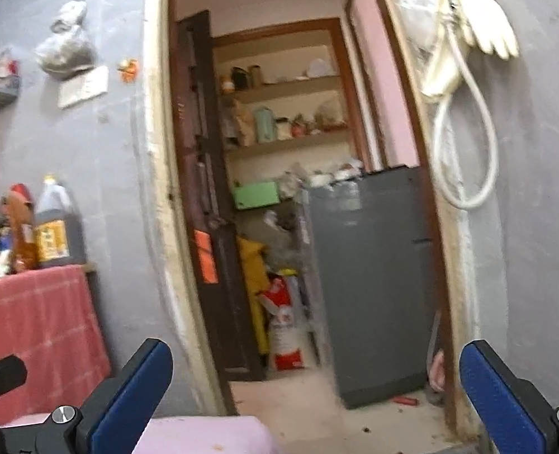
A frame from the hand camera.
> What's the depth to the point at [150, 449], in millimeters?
~335 millimeters
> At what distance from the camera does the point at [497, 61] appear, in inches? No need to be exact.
~24 inches
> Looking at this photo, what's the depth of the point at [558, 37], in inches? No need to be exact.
~15 inches
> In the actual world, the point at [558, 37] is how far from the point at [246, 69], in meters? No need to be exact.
~2.02 meters
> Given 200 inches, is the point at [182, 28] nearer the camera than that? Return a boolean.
true
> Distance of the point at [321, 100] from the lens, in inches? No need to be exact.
~84 inches
